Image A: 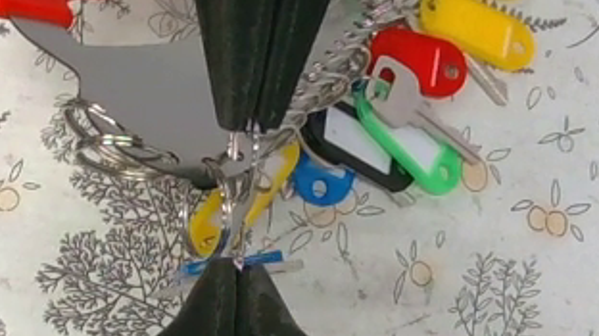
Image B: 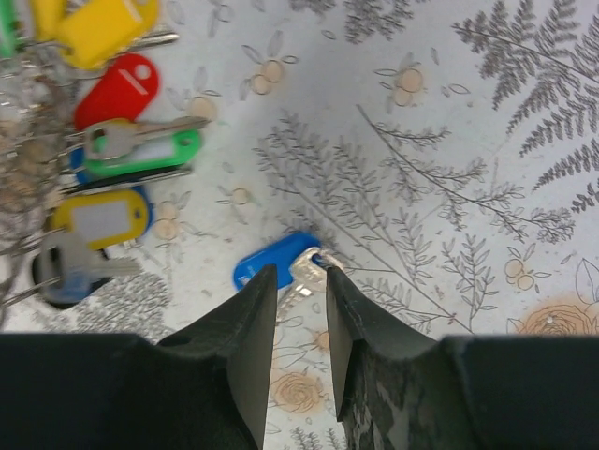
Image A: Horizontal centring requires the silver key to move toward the left.
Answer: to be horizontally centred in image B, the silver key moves right.
